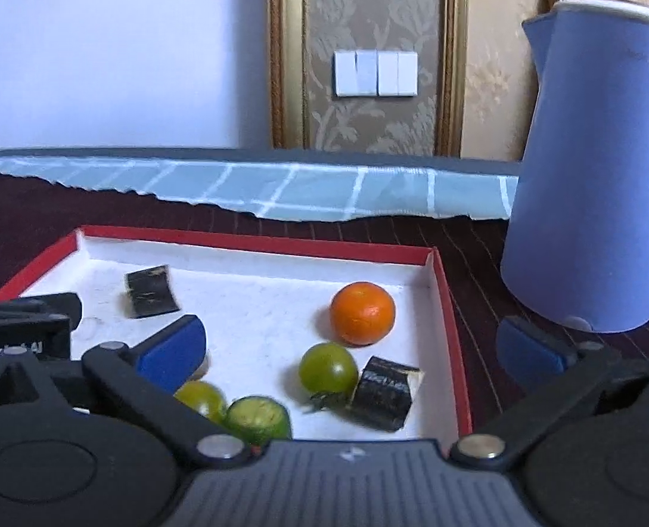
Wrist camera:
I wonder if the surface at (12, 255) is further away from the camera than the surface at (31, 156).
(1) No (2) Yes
(1) No
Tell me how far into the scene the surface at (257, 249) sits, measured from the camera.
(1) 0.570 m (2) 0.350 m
(2) 0.350 m
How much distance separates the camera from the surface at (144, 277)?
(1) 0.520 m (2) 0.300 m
(2) 0.300 m
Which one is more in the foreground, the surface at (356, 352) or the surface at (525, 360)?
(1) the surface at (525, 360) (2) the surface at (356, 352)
(1) the surface at (525, 360)
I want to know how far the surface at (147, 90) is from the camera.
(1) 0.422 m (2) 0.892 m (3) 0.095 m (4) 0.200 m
(2) 0.892 m
